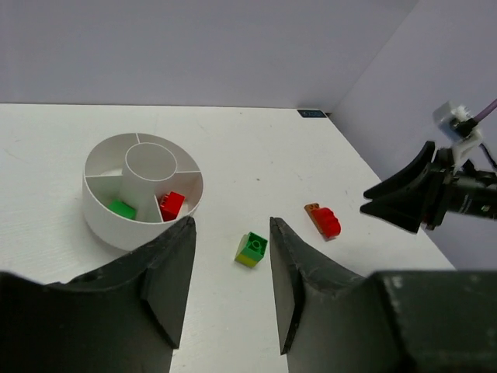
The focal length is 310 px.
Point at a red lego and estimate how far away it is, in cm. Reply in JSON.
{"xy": [169, 202], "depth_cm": 37.7}
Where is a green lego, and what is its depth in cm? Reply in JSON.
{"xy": [130, 211], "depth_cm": 38.0}
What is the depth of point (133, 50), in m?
0.507
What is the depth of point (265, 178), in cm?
62.3
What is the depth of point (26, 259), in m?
0.355
